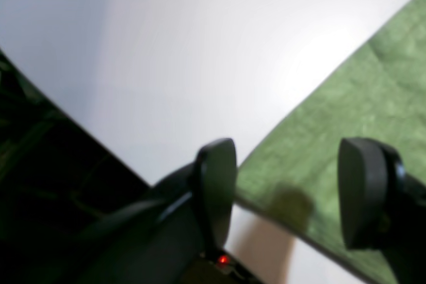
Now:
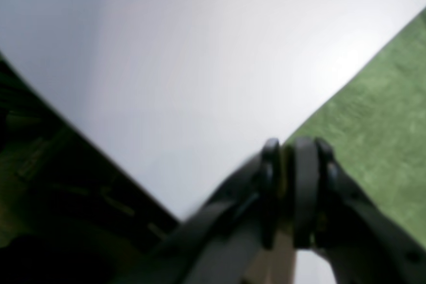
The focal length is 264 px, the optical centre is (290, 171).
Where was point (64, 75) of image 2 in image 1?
[74, 77]
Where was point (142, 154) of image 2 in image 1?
[141, 145]
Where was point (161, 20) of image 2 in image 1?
[159, 36]
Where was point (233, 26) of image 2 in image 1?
[219, 43]
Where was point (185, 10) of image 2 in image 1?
[179, 29]
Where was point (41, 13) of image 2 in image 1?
[55, 25]
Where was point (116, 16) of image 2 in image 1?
[120, 30]
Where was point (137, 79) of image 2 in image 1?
[137, 83]
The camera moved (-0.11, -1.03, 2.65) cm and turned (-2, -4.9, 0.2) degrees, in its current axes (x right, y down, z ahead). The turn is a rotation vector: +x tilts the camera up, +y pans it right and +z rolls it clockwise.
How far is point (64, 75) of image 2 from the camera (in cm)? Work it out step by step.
Same point in image 1: (74, 77)
Lens distortion: small
Corrected for the turn = (74, 77) rotated by (2, 4.9, -0.2) degrees = (107, 73)
Parallax in x = 107 - 64 = 43 px
Pixels from centre = 107 - 290 = -183 px
Depth = (focal length * move right - pixels from centre * move ahead) / parallax = (264 * (-0.11) - (-183) * 2.65) / 43 = (-29.04 - (-484.95)) / 43 = 455.91 / 43 = 10.6 cm
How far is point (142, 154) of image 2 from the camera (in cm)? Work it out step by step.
Same point in image 1: (141, 145)
Lens distortion: small
Corrected for the turn = (141, 145) rotated by (2, 4.9, -0.2) degrees = (169, 137)
Parallax in x = 169 - 142 = 27 px
Pixels from centre = 169 - 290 = -121 px
Depth = (focal length * move right - pixels from centre * move ahead) / parallax = (264 * (-0.11) - (-121) * 2.65) / 27 = (-29.04 - (-320.65)) / 27 = 291.61 / 27 = 10.8 cm
